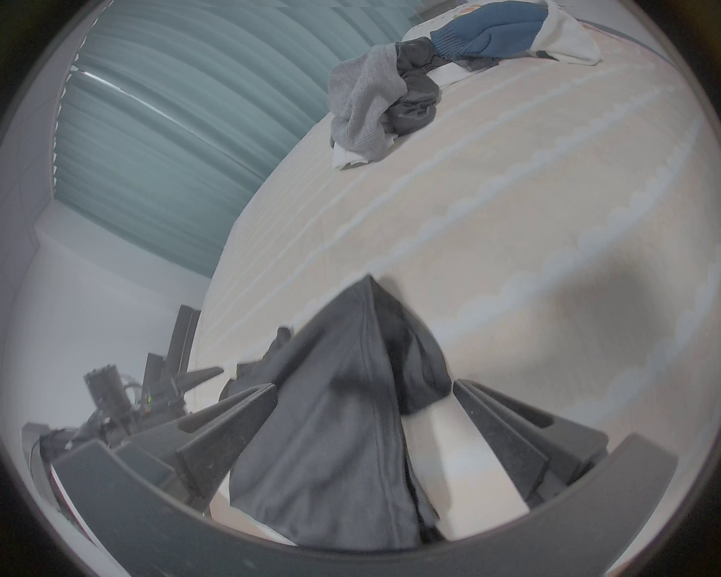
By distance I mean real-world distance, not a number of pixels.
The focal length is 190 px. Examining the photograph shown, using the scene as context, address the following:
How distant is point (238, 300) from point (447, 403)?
463 mm

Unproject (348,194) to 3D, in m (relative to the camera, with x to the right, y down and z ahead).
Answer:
(-0.016, -0.129, 0.249)

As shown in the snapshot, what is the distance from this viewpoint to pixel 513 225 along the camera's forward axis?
0.103 metres

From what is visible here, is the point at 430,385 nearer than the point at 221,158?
Yes

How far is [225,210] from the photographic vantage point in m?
1.437

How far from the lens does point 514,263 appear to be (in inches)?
3.82

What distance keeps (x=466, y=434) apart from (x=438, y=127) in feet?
0.973

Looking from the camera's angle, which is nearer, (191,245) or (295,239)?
(295,239)

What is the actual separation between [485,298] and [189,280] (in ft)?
9.257

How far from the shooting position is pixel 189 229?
1.487 metres

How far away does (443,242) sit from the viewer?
0.134 m

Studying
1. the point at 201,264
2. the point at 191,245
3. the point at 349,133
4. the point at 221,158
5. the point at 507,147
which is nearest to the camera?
the point at 507,147

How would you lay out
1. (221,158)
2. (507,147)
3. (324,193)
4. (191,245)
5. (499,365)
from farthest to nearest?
1. (191,245)
2. (221,158)
3. (324,193)
4. (507,147)
5. (499,365)

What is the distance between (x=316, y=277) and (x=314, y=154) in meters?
0.468

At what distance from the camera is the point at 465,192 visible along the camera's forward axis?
13.5 centimetres

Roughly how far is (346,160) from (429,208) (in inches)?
7.12

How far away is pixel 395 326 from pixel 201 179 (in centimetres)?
187.8

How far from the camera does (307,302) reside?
21.7 centimetres

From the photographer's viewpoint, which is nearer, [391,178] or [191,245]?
[391,178]

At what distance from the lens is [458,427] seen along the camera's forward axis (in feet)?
0.282

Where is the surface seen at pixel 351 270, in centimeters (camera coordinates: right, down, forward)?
(-0.9, -1.8, 18.8)

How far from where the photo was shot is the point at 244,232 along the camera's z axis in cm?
72.2

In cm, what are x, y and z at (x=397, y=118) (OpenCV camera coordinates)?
(4.8, -22.4, 20.2)
